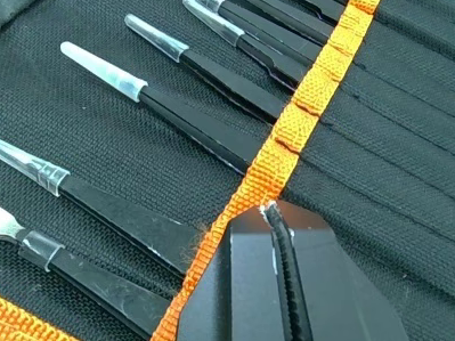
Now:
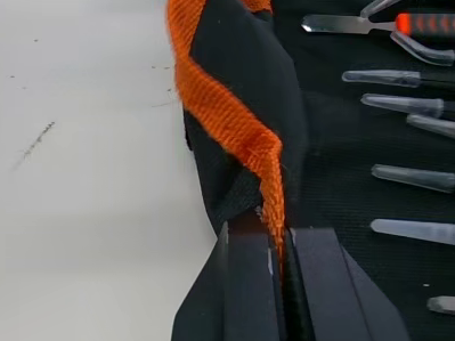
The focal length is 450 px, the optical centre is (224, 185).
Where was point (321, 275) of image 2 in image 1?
on the gripper
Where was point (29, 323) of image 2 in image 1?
out of view
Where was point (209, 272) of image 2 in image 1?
on the gripper
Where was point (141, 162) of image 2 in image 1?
out of view
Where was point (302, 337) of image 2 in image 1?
on the gripper
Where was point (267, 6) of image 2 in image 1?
out of view
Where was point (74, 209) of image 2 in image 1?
out of view
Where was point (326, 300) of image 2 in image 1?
on the gripper
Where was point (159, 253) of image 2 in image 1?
out of view
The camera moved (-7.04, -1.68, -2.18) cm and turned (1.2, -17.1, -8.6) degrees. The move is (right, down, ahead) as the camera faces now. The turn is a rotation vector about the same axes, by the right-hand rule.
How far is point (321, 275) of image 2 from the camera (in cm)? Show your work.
Same point in image 1: it moves with the camera, so can't triangulate
Estimated depth ≈ 7.0 cm
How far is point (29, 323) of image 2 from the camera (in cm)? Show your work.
Same point in image 1: out of view, so can't triangulate
Estimated depth ≈ 12.3 cm
